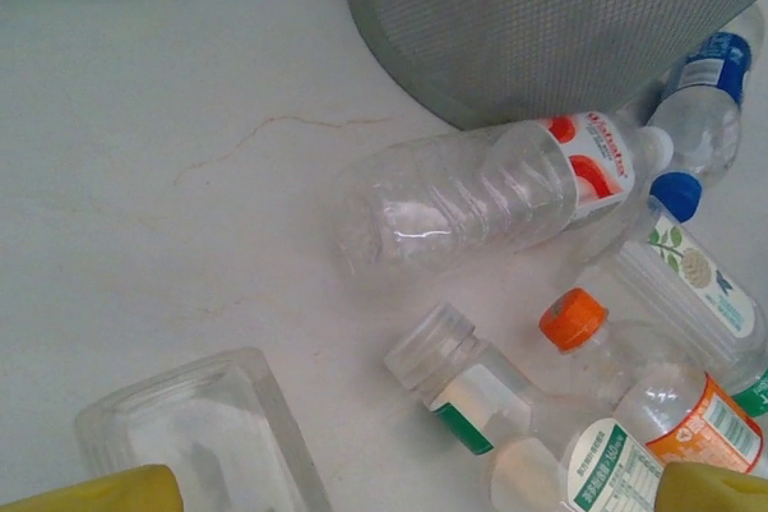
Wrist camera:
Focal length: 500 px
**Question:** Suppose a haze effect is added that grows stronger toward the bottom of the picture; which of the orange-capped bottle at (570,319) or the red-labelled bottle at (485,188) looks hazier?
**Answer:** the orange-capped bottle

**Question:** If the gripper ignored the item closer to the image's top edge, which of the orange-capped bottle at (570,319) or the red-labelled bottle at (485,188) would it pick?
**Answer:** the orange-capped bottle

